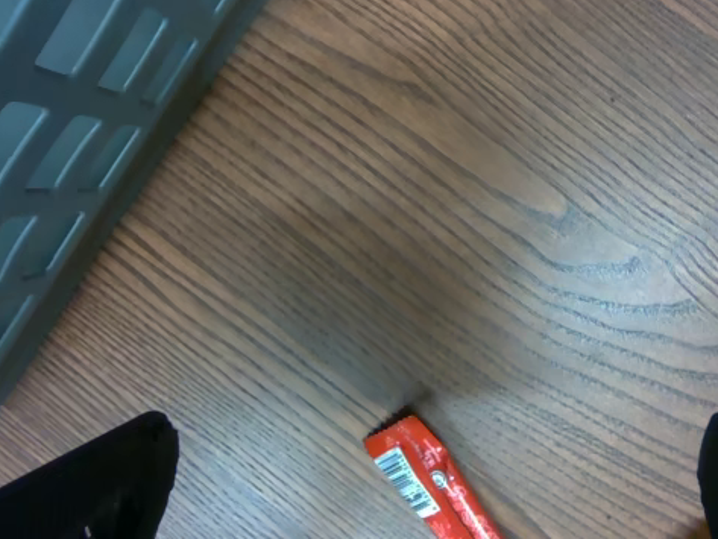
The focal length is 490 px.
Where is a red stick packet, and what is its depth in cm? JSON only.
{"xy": [428, 482], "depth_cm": 21.9}
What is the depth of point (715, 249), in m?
0.22
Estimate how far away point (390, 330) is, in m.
0.22
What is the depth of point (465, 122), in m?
0.21
